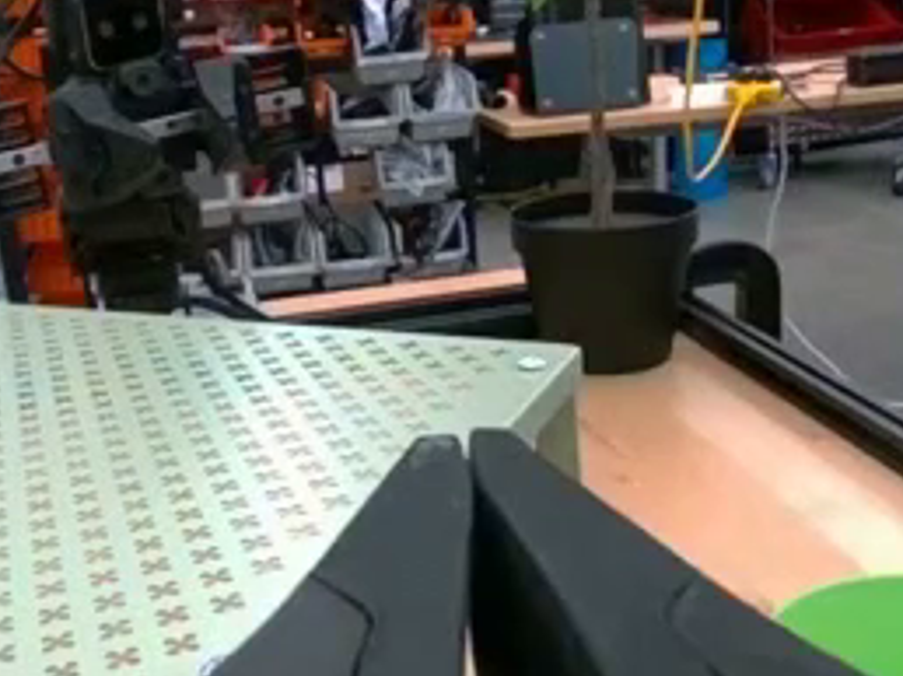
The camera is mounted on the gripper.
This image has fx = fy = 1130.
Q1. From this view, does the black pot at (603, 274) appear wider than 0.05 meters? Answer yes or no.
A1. yes

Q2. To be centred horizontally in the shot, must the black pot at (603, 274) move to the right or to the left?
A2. left

